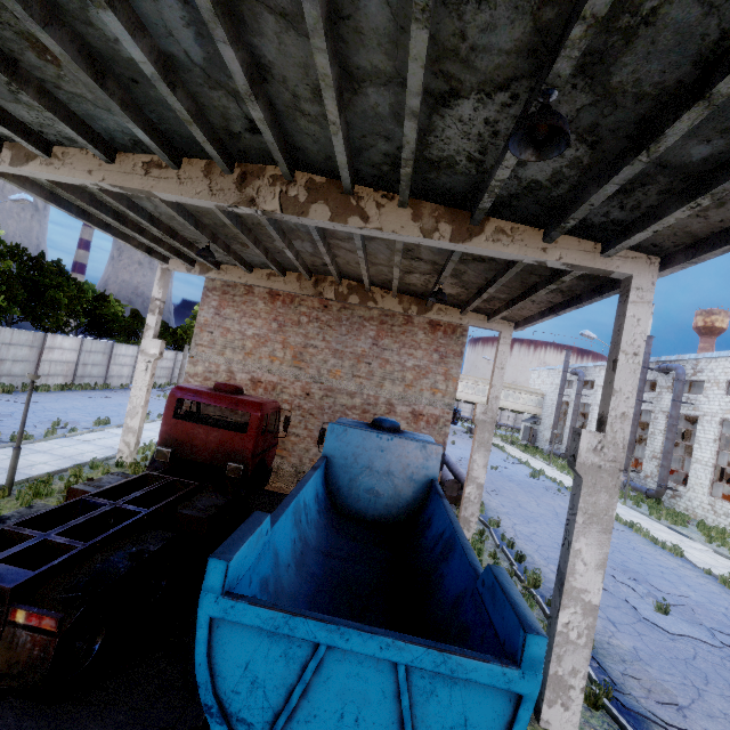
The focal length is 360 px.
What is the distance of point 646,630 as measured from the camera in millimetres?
9477

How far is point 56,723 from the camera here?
4.59 m

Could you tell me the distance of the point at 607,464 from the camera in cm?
605

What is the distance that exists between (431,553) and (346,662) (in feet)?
11.8

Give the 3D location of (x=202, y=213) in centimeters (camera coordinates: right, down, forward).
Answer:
(-415, -386, 932)

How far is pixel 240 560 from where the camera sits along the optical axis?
11.0ft

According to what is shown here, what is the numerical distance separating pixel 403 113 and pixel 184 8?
2581mm

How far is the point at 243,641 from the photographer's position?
121 inches

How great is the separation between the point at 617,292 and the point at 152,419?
2366 cm

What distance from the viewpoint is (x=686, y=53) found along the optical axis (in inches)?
120

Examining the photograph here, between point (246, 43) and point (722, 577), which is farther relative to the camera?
point (722, 577)

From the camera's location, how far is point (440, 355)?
1398cm

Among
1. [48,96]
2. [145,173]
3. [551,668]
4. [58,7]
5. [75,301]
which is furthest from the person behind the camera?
[75,301]

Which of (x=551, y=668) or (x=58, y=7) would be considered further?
(x=551, y=668)

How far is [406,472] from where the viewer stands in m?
8.62

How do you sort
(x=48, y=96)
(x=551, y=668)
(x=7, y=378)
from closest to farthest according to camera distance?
(x=48, y=96), (x=551, y=668), (x=7, y=378)

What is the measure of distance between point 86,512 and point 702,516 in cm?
3294

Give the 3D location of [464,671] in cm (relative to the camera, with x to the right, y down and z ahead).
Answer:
(80, 245, 292)

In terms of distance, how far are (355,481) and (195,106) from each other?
7610 mm

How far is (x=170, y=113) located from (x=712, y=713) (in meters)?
14.3

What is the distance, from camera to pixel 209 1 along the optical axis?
346 cm

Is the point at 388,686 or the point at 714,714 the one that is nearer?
the point at 388,686

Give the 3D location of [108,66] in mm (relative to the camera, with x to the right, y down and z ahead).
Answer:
(-3374, -3930, 4809)
